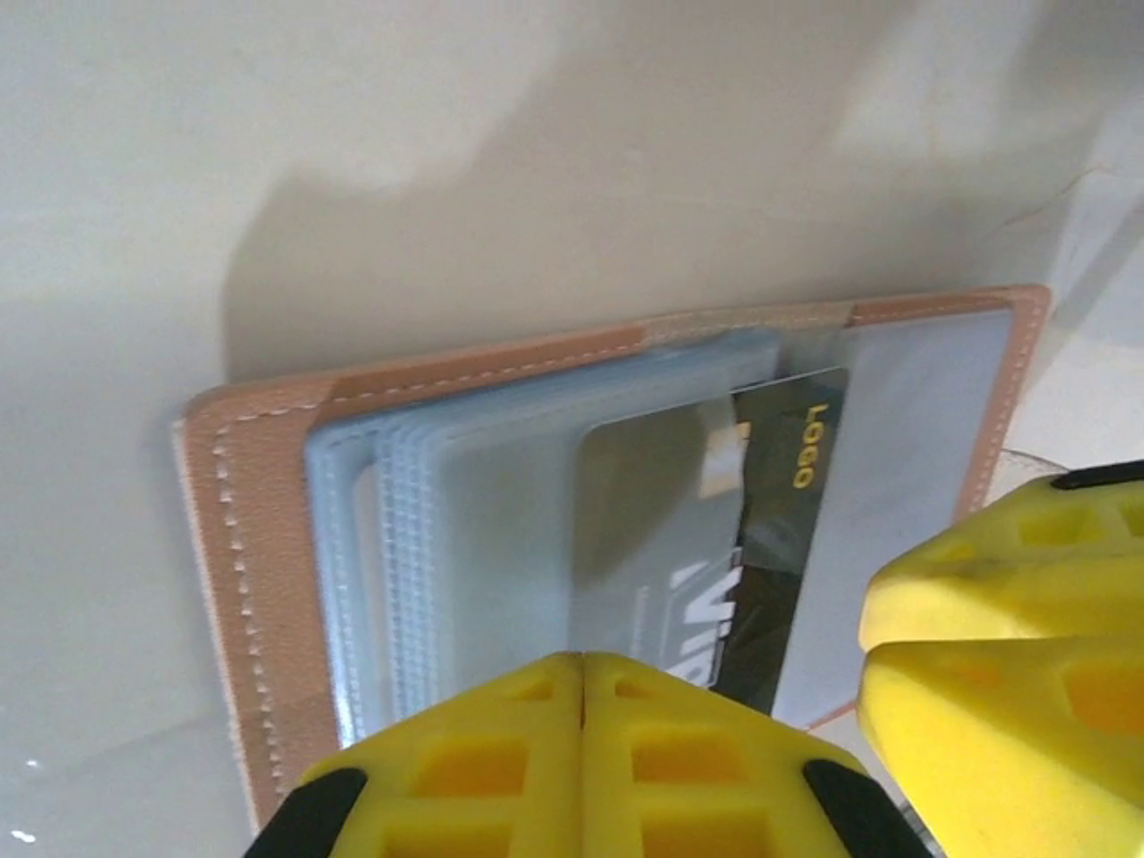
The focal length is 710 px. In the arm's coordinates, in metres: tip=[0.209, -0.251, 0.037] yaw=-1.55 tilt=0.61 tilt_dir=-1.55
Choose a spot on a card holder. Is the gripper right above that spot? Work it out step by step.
Card holder: at (251, 537)
Spot straight below the gripper: (554, 656)
Gap right in the image ≈ -0.032 m
Gap up in the image ≈ 0.027 m
Image right, in the arm's axes = (cos(yaw), sin(yaw)) = (cos(-1.55), sin(-1.55)) = (0.021, -1.000)
Image up, in the arm's axes = (-sin(yaw), cos(yaw)) = (1.000, 0.021)
Move = gap right × image right + gap up × image up = -0.032 × (0.021, -1.000) + 0.027 × (1.000, 0.021) = (0.026, 0.033) m
Target = tip + move = (0.209, -0.251) + (0.026, 0.033) = (0.235, -0.218) m
Distance to move = √(0.026² + 0.033²) = 0.042 m
Lined up (within 0.02 m)? 0.042 ≥ 0.02, so no
